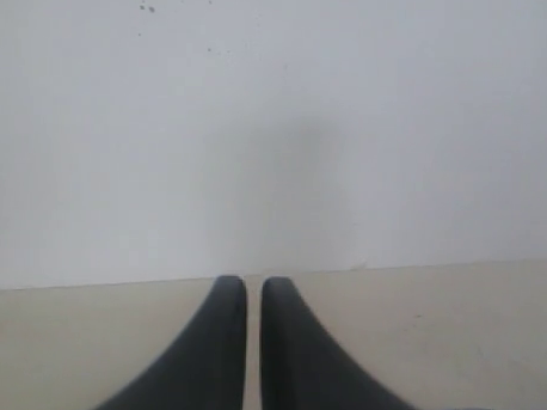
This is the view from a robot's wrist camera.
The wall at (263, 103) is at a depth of 66.3 centimetres.
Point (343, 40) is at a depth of 65.8 centimetres.
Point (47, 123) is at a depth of 60.9 centimetres.
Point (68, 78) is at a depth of 59.6 centimetres.
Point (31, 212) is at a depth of 64.5 centimetres.
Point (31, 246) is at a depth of 66.3 centimetres.
